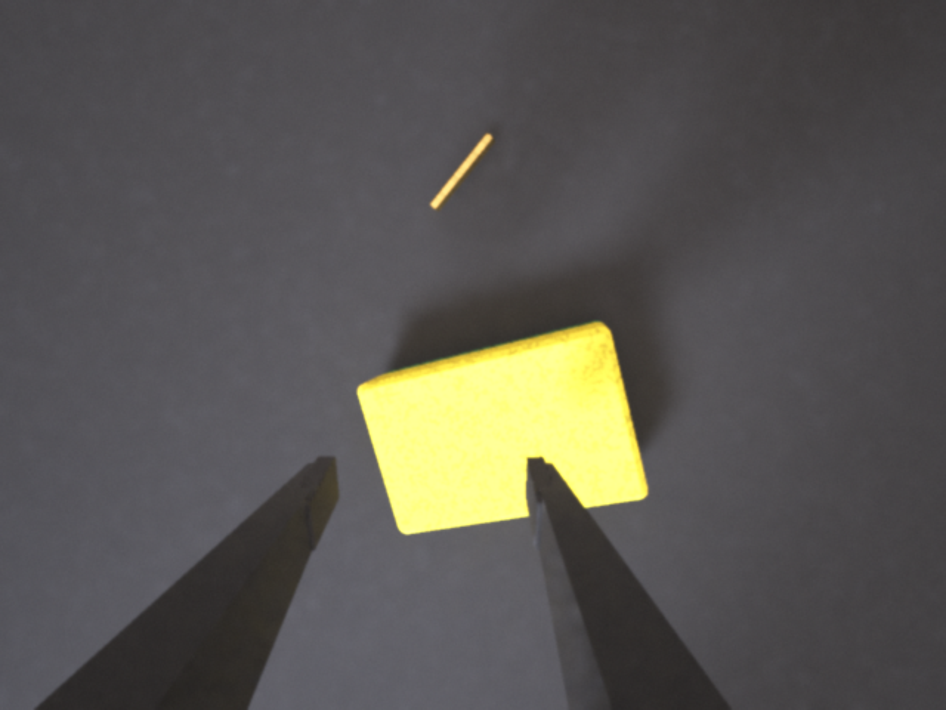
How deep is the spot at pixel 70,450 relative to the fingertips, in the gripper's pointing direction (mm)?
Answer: 93 mm.
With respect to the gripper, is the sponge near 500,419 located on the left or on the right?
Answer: Right.
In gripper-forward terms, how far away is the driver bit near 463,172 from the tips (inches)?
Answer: 2.4 in.
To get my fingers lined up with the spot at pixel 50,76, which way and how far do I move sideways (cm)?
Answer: 16.9 cm to the left.
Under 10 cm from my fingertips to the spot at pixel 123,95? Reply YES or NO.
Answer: NO.
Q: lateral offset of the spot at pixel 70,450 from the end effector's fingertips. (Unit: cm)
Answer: 19.1 cm to the left.
